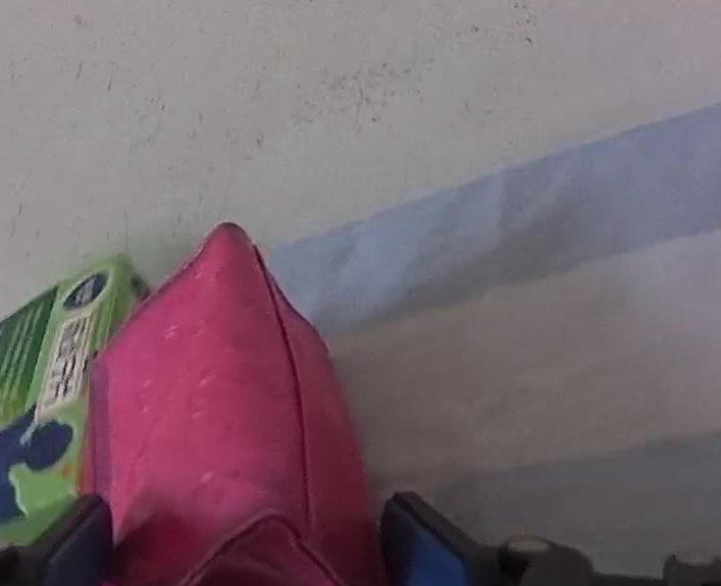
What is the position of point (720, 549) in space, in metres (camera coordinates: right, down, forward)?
(0.065, 0.044, 0.119)

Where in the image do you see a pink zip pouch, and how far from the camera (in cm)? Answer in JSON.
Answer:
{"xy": [226, 448], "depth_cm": 12.5}

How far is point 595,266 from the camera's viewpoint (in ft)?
0.60

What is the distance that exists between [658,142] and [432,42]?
74 millimetres

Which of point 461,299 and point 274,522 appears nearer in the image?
point 274,522

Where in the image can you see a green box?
(12,418)

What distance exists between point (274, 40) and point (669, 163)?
0.12m

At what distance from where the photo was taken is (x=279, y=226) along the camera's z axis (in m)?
0.28

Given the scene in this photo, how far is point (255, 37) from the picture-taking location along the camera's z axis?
0.23 metres

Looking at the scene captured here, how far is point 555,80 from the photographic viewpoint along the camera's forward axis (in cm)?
22.7

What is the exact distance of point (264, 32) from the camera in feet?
0.73

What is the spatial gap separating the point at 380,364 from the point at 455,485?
45 mm

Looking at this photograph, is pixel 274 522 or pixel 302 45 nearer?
pixel 274 522

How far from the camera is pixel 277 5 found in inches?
8.55

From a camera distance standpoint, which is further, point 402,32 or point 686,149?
point 402,32

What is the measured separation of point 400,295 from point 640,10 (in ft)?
0.37

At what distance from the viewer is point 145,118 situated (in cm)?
24.9

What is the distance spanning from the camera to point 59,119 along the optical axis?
25.0 cm

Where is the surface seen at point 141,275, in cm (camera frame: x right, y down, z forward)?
(-8.8, -0.7, 29.9)
